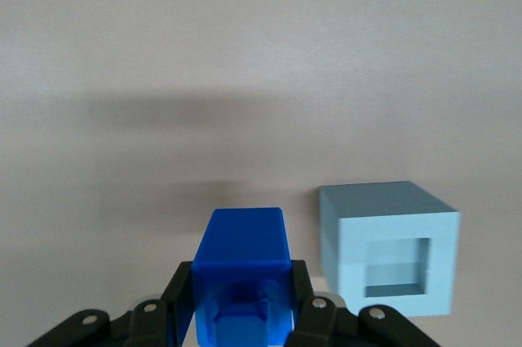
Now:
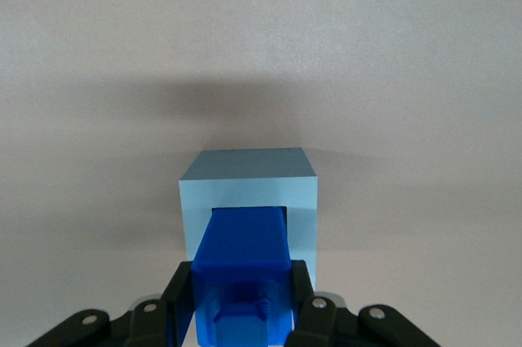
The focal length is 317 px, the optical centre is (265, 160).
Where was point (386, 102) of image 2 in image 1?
[484, 140]
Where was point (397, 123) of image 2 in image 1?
[492, 159]
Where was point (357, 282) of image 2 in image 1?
[452, 302]
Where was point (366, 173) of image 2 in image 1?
[464, 202]
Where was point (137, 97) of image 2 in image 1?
[266, 141]
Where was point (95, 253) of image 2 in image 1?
hidden
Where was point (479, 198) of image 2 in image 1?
out of view
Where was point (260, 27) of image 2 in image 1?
[378, 79]
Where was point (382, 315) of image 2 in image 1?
on the gripper
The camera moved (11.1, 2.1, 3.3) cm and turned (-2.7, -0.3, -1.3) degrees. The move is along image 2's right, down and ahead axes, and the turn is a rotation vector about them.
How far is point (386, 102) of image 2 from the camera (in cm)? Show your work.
Match in image 1: (484, 140)
Lens distortion: small
With the camera's turn undone = (484, 140) rotated by (2.7, 0.3, 1.3) degrees = (488, 130)
Shift in x = 488 - 386 = 102 px
Pixels from centre = 488 - 265 = 223 px
Depth = (focal length · move right - pixels from centre · move ahead) / shift = (317 · 11.1 - 223 · 3.3) / 102 = (3518.7 - 735.9) / 102 = 2782.8 / 102 = 27.3 cm
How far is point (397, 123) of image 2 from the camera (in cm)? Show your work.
Match in image 1: (492, 159)
Lens distortion: small
With the camera's turn undone = (492, 159) rotated by (2.7, 0.3, 1.3) degrees = (495, 149)
Shift in x = 495 - 397 = 98 px
Pixels from centre = 495 - 265 = 230 px
Depth = (focal length · move right - pixels from centre · move ahead) / shift = (317 · 11.1 - 230 · 3.3) / 98 = (3518.7 - 759) / 98 = 2759.7 / 98 = 28.2 cm
